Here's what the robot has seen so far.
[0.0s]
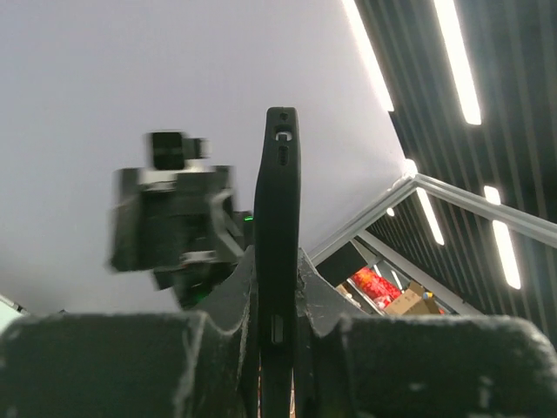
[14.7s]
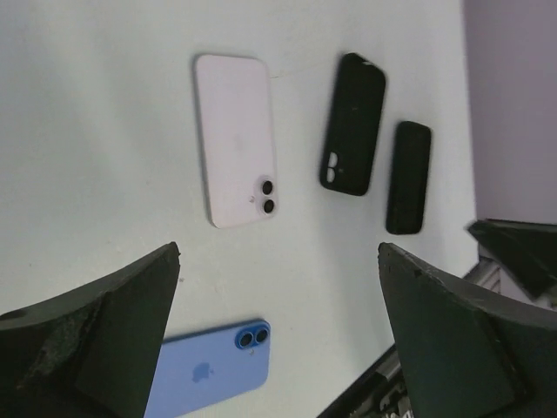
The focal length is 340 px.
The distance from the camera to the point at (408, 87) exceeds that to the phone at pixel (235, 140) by 0.14 metres.
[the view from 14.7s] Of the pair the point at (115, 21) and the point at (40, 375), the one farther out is the point at (115, 21).
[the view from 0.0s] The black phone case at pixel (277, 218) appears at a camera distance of 0.10 metres.
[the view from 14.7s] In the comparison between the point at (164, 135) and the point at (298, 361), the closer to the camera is the point at (164, 135).
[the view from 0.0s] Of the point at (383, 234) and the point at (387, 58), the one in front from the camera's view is the point at (387, 58).
